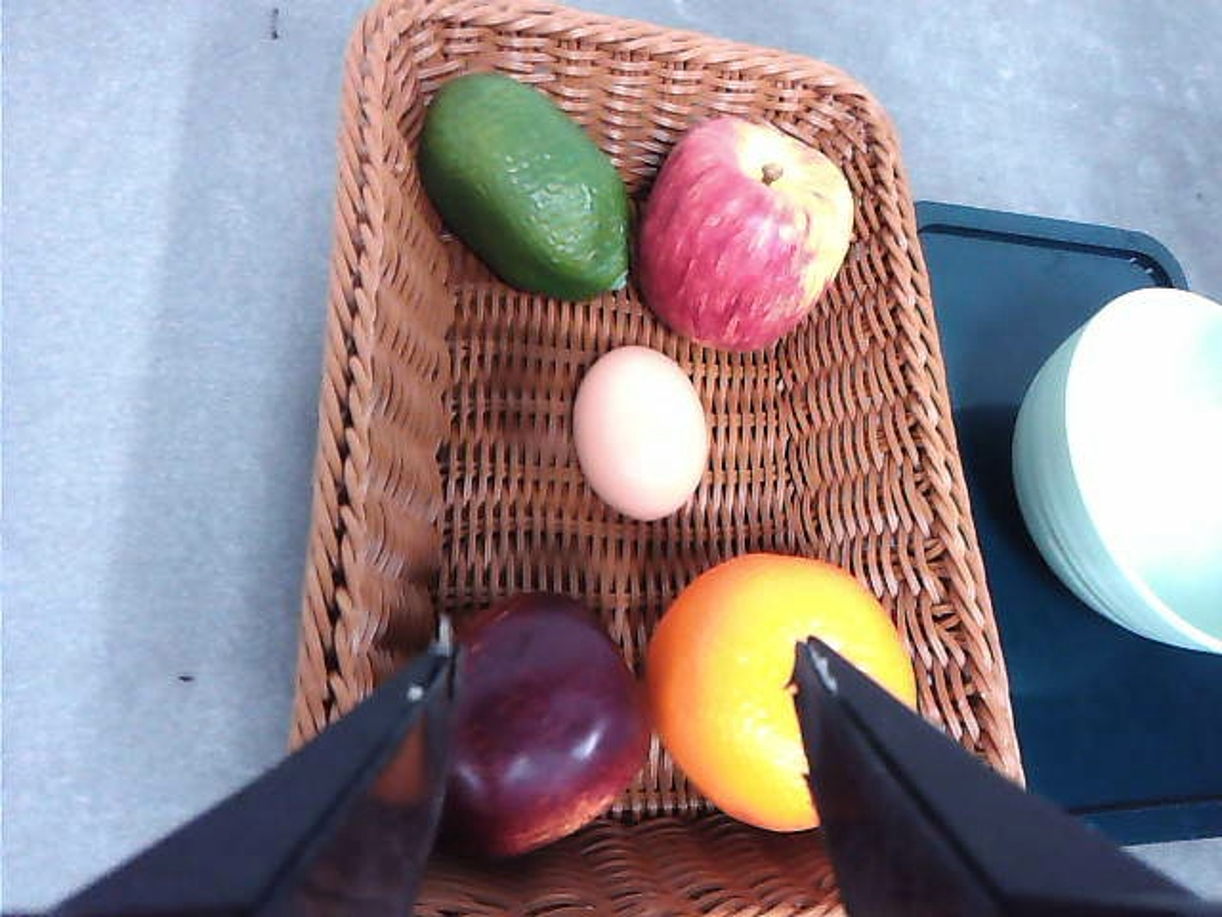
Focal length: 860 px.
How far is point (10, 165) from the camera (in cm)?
29.8
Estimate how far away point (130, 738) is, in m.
0.250
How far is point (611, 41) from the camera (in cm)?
30.7
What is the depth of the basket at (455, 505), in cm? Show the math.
Real size ≈ 19.7 cm
Opposite edges: (326, 367), (946, 398)
Size in pixels = √((946 − 326)² + (398 − 367)²) = 621 px
Depth = focal length × real size / size in pixels = 860 × 19.7 / 621 = 27.3 cm
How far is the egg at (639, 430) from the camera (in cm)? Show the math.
Real size ≈ 5.8 cm
Opposite edges: (613, 350), (667, 515)
Size in pixels = √((667 − 613)² + (515 − 350)²) = 174 px
Depth = focal length × real size / size in pixels = 860 × 5.8 / 174 = 28.7 cm
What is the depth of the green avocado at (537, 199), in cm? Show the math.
Real size ≈ 8.6 cm
Opposite edges: (435, 97), (622, 284)
Size in pixels = √((622 − 435)² + (284 − 97)²) = 264 px
Depth = focal length × real size / size in pixels = 860 × 8.6 / 264 = 28.0 cm
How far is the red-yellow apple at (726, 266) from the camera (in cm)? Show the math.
Real size ≈ 7.6 cm
Opposite edges: (691, 337), (790, 137)
Size in pixels = √((790 − 691)² + (337 − 137)²) = 223 px
Depth = focal length × real size / size in pixels = 860 × 7.6 / 223 = 29.3 cm
